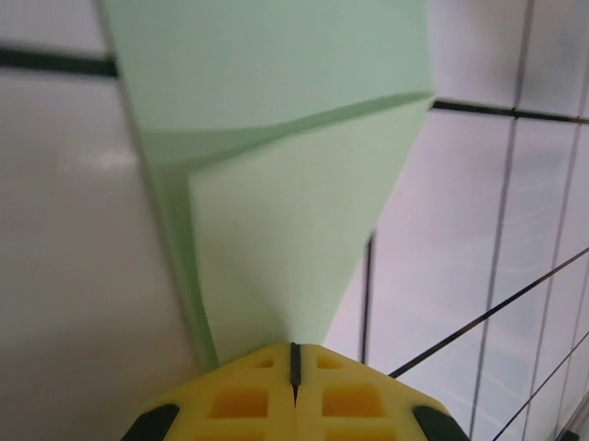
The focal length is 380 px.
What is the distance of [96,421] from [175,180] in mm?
50

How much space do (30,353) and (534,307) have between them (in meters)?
0.28

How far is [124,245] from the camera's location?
0.234 ft

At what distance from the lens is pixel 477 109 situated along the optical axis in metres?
0.15

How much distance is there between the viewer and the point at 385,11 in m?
0.11

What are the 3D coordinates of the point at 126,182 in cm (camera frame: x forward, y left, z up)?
(7.0, 3.1, 0.7)

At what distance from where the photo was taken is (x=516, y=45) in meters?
0.16

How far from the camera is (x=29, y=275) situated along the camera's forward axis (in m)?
0.06

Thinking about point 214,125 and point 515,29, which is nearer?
point 214,125

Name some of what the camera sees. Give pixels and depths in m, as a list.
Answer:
- paper (274, 185): 0.091 m

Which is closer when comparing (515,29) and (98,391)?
(98,391)

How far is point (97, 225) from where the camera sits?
0.07 m

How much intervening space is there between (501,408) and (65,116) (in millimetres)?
281

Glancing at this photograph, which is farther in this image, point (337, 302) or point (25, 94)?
point (337, 302)

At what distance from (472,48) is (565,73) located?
10.7 centimetres

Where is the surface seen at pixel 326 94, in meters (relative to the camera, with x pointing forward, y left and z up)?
(0.097, -0.008, 0.032)

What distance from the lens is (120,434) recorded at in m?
0.08

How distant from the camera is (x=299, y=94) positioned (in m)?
0.09
